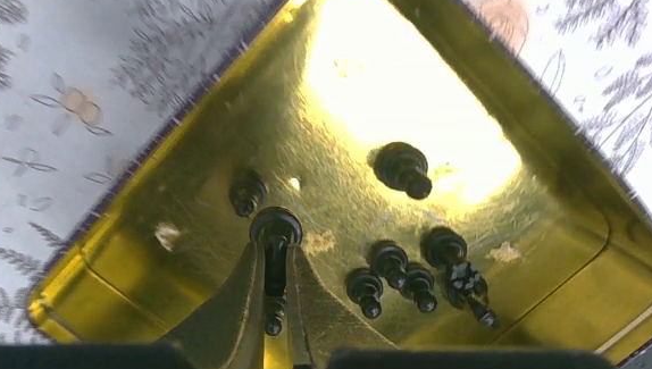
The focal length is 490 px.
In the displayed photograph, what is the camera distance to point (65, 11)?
181 mm

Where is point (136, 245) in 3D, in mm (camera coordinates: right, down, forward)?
(-82, 26, 204)

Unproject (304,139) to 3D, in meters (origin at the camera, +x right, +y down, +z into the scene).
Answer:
(-0.009, -0.018, 0.198)

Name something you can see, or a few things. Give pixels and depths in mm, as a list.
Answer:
- yellow tin [144,256]: 206 mm

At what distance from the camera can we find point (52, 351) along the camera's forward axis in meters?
0.032

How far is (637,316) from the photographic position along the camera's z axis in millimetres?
187

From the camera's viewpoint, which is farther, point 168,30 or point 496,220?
point 496,220

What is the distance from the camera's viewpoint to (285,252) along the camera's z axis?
0.130 m

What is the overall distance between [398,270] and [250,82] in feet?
0.310

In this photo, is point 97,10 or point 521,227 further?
point 521,227

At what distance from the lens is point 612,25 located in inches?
7.84

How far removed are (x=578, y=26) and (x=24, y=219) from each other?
0.794 feet

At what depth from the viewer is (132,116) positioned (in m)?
0.194

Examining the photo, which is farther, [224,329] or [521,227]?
[521,227]

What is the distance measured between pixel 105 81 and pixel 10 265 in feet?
0.314

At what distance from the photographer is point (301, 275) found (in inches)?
4.36

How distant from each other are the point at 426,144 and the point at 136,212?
0.123 m

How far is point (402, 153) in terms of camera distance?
7.73 inches
